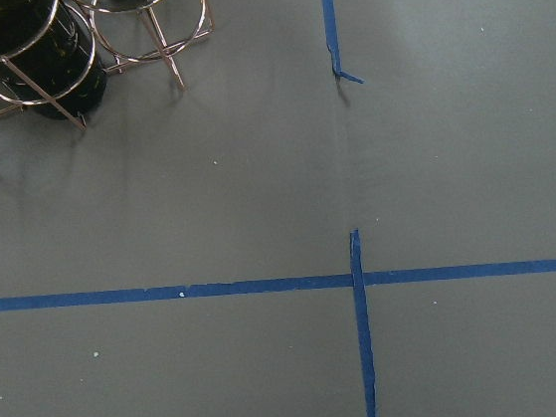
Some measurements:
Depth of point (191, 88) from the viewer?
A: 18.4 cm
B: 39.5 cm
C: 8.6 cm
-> B
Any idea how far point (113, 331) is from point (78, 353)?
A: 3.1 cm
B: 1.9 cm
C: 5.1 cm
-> A
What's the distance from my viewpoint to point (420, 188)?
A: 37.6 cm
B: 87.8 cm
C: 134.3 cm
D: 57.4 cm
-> A
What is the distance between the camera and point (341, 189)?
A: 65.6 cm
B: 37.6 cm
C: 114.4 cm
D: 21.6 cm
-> B
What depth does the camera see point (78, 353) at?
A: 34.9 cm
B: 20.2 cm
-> A
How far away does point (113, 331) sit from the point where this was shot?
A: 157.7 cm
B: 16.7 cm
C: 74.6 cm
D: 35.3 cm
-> D
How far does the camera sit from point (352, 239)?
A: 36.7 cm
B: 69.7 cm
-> A
